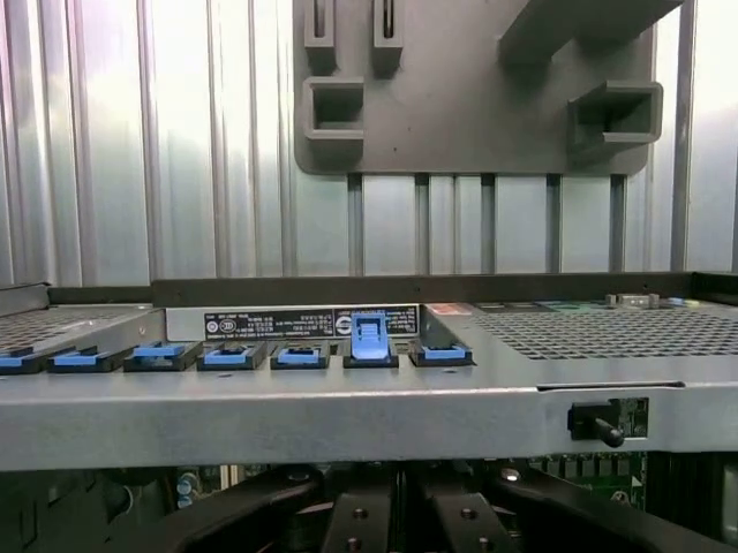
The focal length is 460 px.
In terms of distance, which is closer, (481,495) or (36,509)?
(481,495)

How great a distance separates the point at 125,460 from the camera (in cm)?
10.3

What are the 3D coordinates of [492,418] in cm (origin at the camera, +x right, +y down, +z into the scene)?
(2.9, 3.2, 10.5)

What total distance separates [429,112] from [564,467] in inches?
8.65

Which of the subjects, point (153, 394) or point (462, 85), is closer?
point (153, 394)

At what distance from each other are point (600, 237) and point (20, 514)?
12.00 inches

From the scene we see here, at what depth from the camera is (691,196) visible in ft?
0.902

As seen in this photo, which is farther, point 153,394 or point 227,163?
point 227,163

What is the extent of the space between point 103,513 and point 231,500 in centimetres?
15.3

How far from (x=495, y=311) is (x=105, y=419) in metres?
0.175

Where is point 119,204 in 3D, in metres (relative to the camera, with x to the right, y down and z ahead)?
(-0.144, -0.045, 0.262)

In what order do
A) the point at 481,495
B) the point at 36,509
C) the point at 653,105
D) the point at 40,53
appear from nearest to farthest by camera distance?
1. the point at 481,495
2. the point at 36,509
3. the point at 653,105
4. the point at 40,53

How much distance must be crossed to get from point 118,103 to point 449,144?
0.191 metres

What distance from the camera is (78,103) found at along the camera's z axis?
257 millimetres

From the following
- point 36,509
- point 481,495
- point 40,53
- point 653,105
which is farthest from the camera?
point 40,53

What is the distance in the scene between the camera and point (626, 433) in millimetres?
108

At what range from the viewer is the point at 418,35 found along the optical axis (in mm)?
256

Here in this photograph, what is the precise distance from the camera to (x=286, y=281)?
25.5cm

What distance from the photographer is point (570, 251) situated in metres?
0.274

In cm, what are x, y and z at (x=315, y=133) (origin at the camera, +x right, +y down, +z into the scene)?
(-2.6, -7.3, 22.3)

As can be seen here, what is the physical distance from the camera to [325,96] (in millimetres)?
228

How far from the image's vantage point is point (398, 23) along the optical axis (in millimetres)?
233

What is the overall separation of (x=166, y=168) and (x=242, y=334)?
106 millimetres
